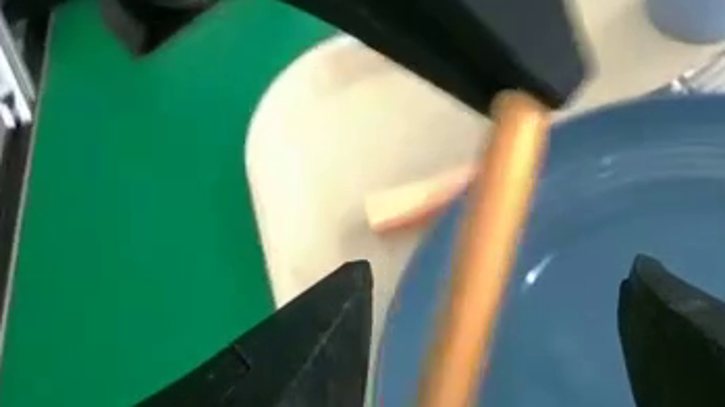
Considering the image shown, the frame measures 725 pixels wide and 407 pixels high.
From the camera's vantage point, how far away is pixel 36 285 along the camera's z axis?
40.3 cm

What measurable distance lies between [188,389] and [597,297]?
0.236 metres

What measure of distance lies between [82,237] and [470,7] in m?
0.370

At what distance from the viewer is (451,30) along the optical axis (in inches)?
3.51

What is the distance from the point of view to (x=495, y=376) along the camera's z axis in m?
0.271

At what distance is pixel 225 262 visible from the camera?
36.6 cm

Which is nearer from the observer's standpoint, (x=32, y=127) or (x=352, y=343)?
(x=352, y=343)

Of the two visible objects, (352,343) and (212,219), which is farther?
(212,219)

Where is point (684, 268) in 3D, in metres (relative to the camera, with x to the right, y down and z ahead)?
(0.134, 0.027, 0.267)

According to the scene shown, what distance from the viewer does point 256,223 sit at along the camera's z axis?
37.0cm

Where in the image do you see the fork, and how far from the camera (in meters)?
(719,69), 0.316 meters

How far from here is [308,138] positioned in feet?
1.235

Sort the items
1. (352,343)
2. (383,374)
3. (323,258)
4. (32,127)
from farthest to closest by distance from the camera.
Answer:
(32,127) > (323,258) > (383,374) > (352,343)

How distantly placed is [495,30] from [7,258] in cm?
40.8

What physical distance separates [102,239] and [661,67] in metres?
0.321

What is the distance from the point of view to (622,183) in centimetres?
28.6

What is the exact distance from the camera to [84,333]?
1.228 feet

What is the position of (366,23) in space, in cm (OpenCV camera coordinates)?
(0.1, -2.6, 9.8)
